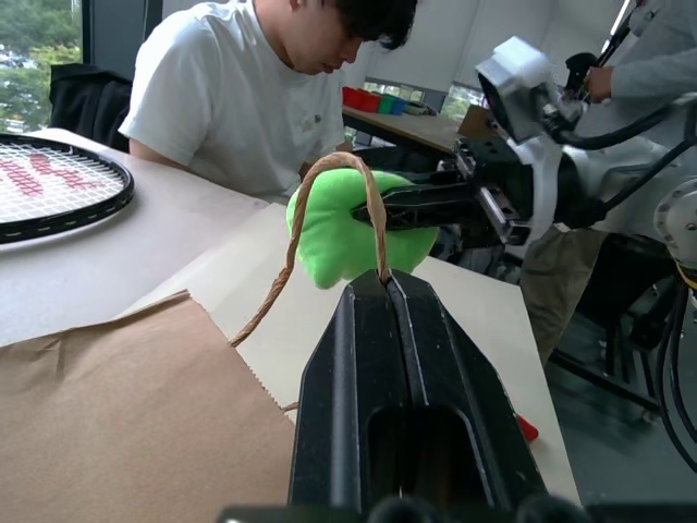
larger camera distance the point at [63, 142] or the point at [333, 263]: point at [63, 142]
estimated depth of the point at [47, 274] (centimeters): 38.8
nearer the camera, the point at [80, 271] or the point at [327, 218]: point at [327, 218]
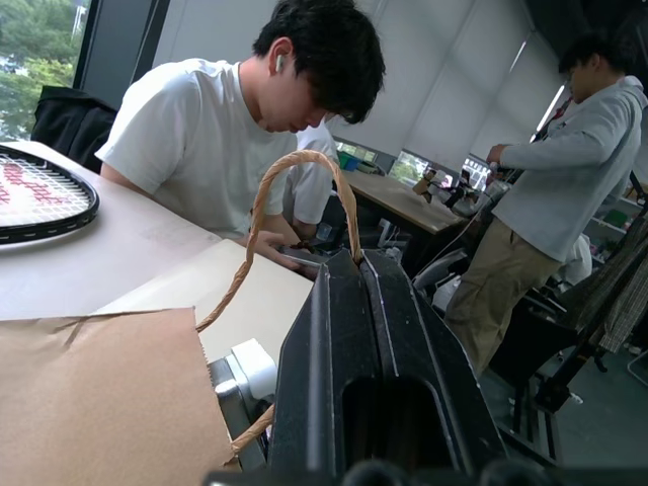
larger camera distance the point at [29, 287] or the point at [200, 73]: point at [200, 73]
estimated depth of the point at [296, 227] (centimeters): 107.5
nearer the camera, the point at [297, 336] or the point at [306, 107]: point at [297, 336]
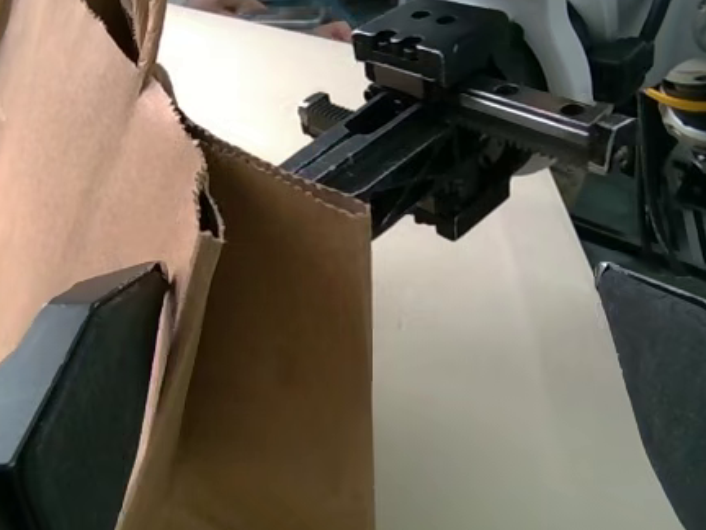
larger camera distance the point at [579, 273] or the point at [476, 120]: point at [579, 273]
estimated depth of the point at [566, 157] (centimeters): 15.9
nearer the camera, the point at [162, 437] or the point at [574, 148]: point at [162, 437]
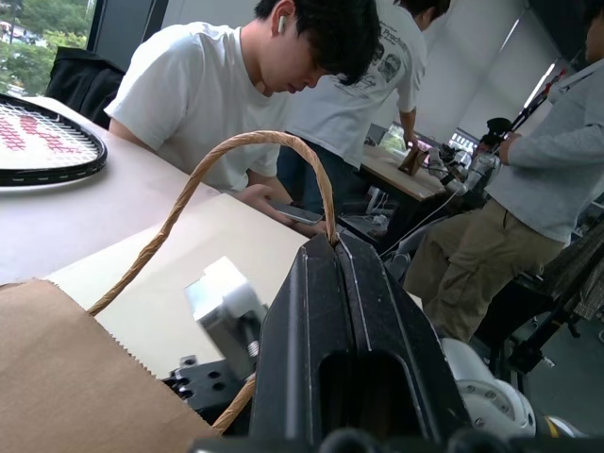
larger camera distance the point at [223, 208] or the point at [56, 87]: point at [56, 87]
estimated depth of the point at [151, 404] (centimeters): 13.9
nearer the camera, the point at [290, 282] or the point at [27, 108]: point at [290, 282]
